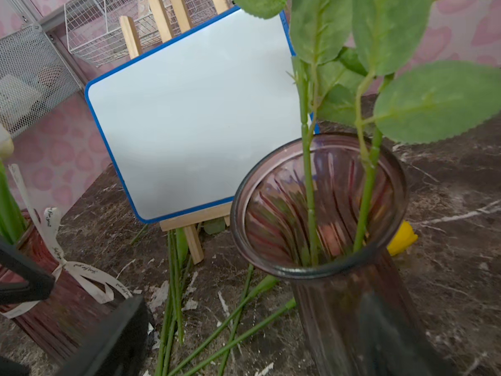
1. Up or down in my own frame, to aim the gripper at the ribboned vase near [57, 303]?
down
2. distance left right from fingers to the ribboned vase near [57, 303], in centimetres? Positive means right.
-19.8
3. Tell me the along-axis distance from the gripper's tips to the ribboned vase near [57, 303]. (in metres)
0.130
